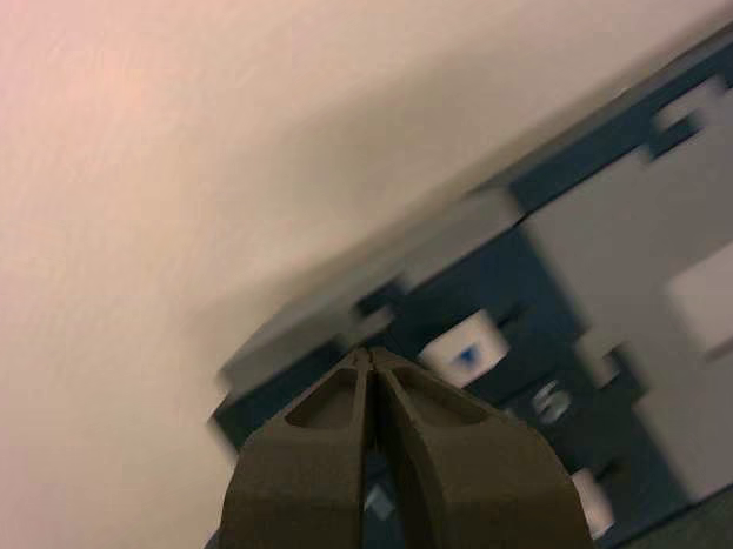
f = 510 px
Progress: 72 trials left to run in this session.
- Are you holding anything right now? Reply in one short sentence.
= No, I can't see anything held between my fingers.
- Guess how far the spot at pixel x=448, y=229 is from the lens. Report lengths in meters. Digits only.
= 0.15
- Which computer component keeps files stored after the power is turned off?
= The storage drive
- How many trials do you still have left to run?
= 72 trials
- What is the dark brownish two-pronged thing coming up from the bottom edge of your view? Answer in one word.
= Gripper
- What's the distance to the spot at pixel x=381, y=470 from the camera position (meters)? Digits only.
= 0.15
- How far off is the spot located at x=464, y=350 from the spot at pixel x=628, y=269 (meters)? Digits only.
= 0.05
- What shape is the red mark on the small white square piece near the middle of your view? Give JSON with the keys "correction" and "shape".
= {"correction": "The mark is blue, not red.", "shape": "roughly triangular"}
